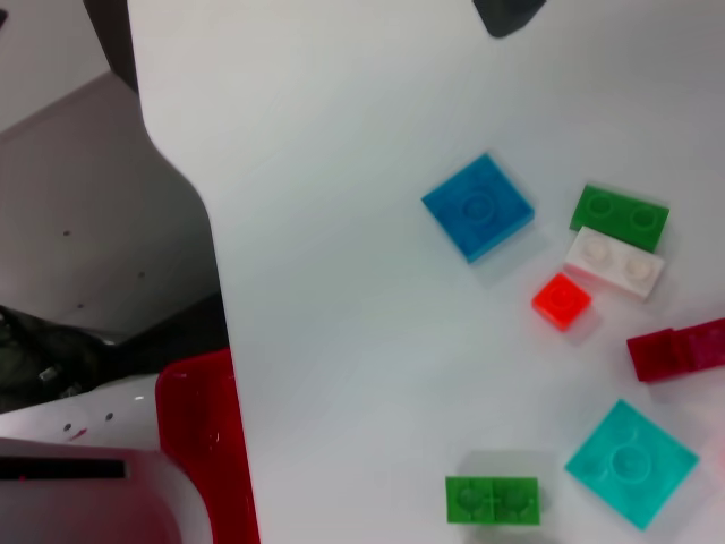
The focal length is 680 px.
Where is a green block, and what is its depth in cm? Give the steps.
Position in the image: (630, 220)
Opposite edges: (614, 236), (625, 196)
Size in pixels = √((625 − 614)² + (236 − 196)²) = 41 px
Real size ≈ 1.6 cm
Depth = focal length × real size / size in pixels = 680 × 1.6 / 41 = 26.5 cm
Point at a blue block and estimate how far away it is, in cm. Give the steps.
Position in the image: (630, 461)
Opposite edges: (603, 499), (659, 429)
Size in pixels = √((659 − 603)² + (499 − 429)²) = 90 px
Real size ≈ 3.0 cm
Depth = focal length × real size / size in pixels = 680 × 3.0 / 90 = 22.7 cm
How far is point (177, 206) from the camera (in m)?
0.799
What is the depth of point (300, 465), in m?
0.264
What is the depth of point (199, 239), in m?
0.883
